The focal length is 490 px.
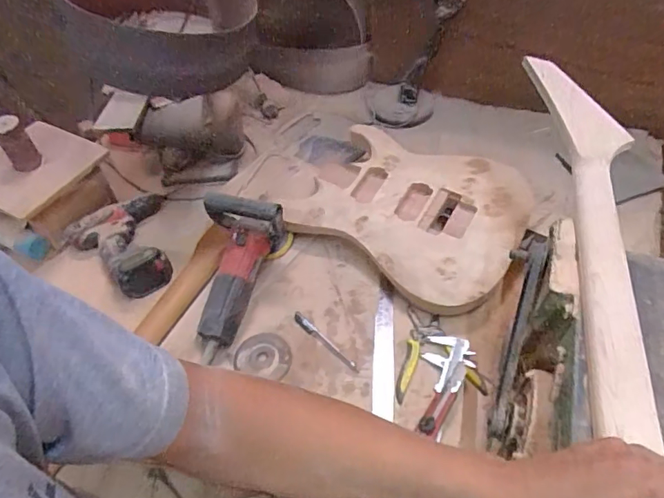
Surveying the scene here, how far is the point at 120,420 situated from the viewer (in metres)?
0.295

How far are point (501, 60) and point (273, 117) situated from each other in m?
0.534

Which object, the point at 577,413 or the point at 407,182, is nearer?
the point at 577,413

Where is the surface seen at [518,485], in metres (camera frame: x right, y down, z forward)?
(0.130, 0.164, 0.342)

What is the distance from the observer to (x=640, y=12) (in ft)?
2.948

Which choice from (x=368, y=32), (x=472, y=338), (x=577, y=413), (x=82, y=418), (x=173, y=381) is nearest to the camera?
(x=82, y=418)

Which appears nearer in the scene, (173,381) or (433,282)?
(173,381)

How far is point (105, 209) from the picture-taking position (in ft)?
3.032

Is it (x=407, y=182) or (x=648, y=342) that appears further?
(x=407, y=182)

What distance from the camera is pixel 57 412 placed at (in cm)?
26.7

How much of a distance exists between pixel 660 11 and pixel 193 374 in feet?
3.326

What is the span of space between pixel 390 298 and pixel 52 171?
26.12 inches

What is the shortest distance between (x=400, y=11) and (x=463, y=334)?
66.3cm

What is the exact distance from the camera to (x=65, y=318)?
0.278 m

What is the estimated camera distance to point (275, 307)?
0.845 meters

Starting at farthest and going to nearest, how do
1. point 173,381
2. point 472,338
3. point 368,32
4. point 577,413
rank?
point 368,32 → point 472,338 → point 577,413 → point 173,381

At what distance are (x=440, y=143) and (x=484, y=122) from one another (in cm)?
11.3

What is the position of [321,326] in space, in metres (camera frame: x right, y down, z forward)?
(-0.018, 0.127, 0.806)

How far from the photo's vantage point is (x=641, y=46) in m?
0.949

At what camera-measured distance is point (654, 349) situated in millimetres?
465

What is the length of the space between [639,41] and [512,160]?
309 millimetres

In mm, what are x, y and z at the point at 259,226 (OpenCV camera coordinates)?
(-120, -38, 813)

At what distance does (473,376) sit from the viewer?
72.7 centimetres
